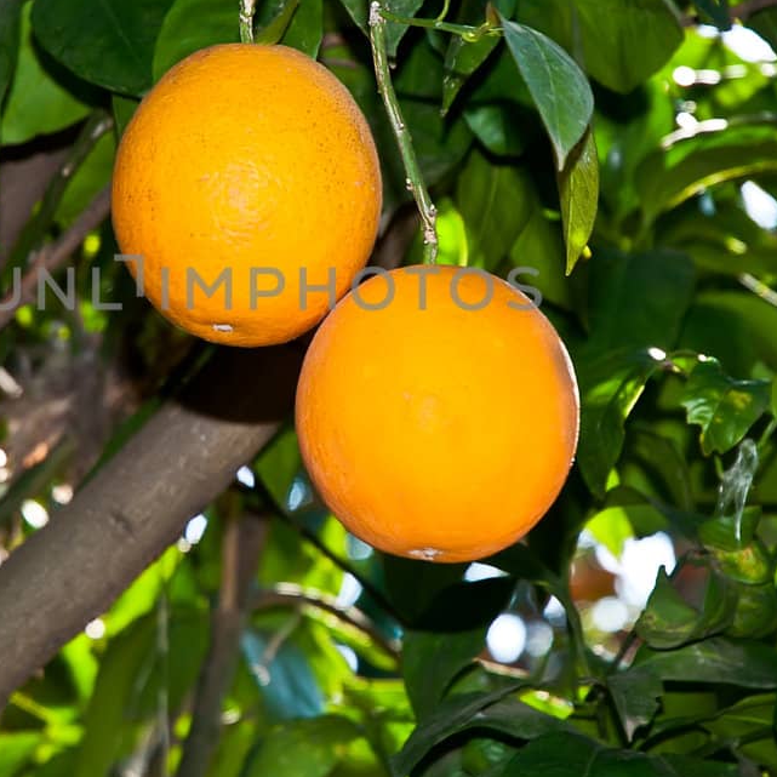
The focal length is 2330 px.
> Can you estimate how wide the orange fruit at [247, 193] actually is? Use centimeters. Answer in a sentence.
That'd be about 7.4 centimeters.
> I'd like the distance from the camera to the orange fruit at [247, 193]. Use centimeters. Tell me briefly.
About 57.7 centimeters.
